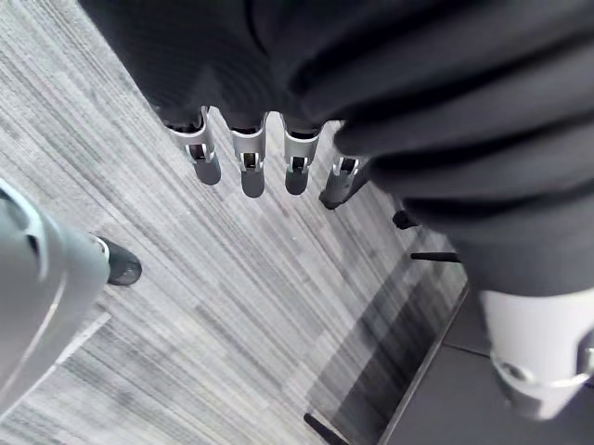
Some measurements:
- ok so the surface at column 27, row 28 and the surface at column 424, row 369, which one is further away from the camera in this shot
- the surface at column 424, row 369
- camera to the surface at column 61, row 398 distance pls
- approximately 469 mm
- In this picture, how far from the camera is the surface at column 417, row 40?
- approximately 42 mm
- Along the viewing direction, how far away is the surface at column 312, row 296?
- approximately 757 mm
- how far away is the surface at column 187, row 205 from the camera in this shot
- approximately 576 mm
- Checking: how far is the surface at column 76, row 346 from my camera right now?
- approximately 480 mm
